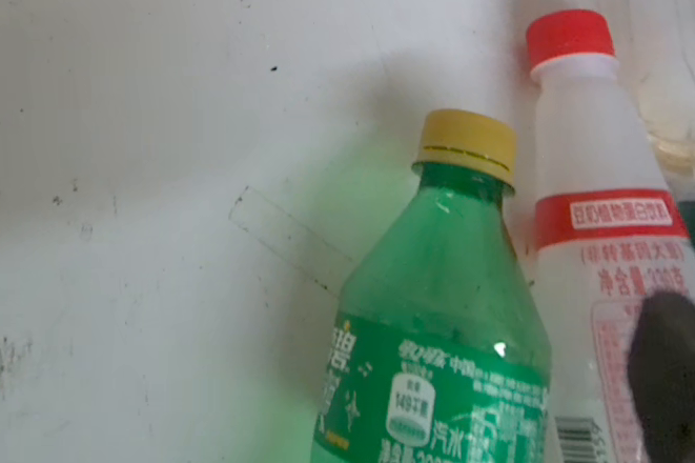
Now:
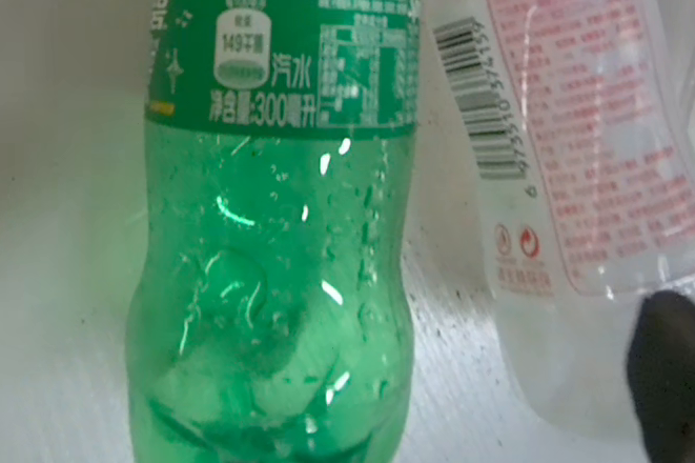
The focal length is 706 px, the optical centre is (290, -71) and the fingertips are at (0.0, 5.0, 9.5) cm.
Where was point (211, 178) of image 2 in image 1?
out of view
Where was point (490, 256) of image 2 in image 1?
out of view
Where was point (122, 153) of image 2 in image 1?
[280, 458]
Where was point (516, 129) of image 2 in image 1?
out of view
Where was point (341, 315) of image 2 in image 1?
out of view
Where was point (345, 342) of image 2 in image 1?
out of view
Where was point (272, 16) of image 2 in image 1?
[437, 388]
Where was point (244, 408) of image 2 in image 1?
out of view
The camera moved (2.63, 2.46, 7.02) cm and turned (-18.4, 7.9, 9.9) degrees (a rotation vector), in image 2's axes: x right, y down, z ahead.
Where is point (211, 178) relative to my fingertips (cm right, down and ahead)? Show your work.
Same point in image 1: out of view, so can't triangulate
Depth ≈ 13.5 cm
Right of the camera ≈ -1.5 cm
Down from the camera ≈ 4.4 cm
Offset = (right, down, depth) - fingertips = (-1.5, 4.4, 13.5) - (0.0, 5.0, 9.5) = (-1.5, -0.6, 4.0) cm
If I closed now, would that point be between the fingertips? no
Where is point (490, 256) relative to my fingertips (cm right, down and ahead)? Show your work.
Same point in image 1: out of view, so can't triangulate
Depth ≈ 16.6 cm
Right of the camera ≈ 4.7 cm
Down from the camera ≈ 7.2 cm
Offset = (right, down, depth) - fingertips = (4.7, 7.2, 16.6) - (0.0, 5.0, 9.5) = (4.7, 2.2, 7.1) cm
If I closed now, would that point be between the fingertips? no
